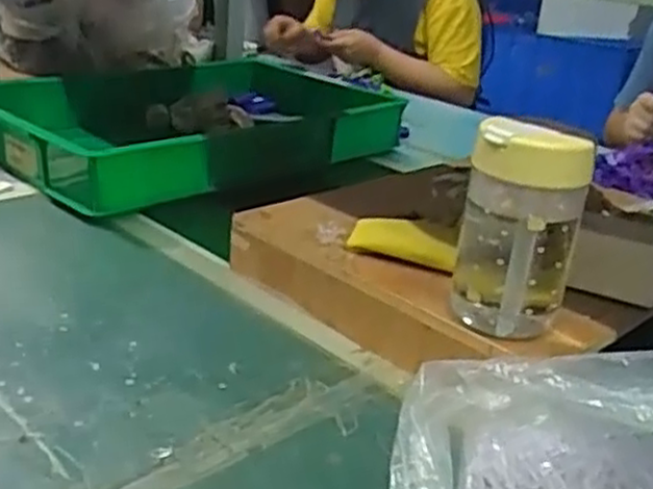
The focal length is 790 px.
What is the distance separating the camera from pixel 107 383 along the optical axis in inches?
23.50

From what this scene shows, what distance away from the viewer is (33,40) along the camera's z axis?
46.56 inches

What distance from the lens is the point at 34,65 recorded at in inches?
49.97

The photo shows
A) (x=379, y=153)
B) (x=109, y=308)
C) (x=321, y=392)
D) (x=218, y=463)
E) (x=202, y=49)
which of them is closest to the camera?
(x=218, y=463)

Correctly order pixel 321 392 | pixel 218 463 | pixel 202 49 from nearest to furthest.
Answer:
pixel 218 463 → pixel 321 392 → pixel 202 49

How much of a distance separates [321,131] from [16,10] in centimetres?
50.4

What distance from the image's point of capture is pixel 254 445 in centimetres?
54.4

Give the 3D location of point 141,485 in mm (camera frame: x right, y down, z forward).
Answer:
(-118, 153, 499)

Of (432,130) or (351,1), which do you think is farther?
(351,1)

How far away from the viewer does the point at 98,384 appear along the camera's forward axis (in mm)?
597

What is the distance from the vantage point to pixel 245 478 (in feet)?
1.686

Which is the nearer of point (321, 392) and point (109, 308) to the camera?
point (321, 392)

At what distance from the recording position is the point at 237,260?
2.552ft

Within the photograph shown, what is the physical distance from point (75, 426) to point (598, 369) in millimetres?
353

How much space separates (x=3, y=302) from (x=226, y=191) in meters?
0.359

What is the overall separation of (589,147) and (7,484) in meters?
0.430

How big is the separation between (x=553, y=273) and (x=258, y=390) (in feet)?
0.773

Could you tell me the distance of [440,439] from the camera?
16.90 inches

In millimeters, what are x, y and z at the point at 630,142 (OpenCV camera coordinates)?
(475, -160, 1237)

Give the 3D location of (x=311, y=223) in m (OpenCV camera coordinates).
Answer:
(-0.014, -0.020, 0.749)

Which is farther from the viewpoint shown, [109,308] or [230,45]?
[230,45]

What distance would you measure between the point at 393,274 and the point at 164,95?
719 mm

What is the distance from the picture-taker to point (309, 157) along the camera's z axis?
3.444 ft
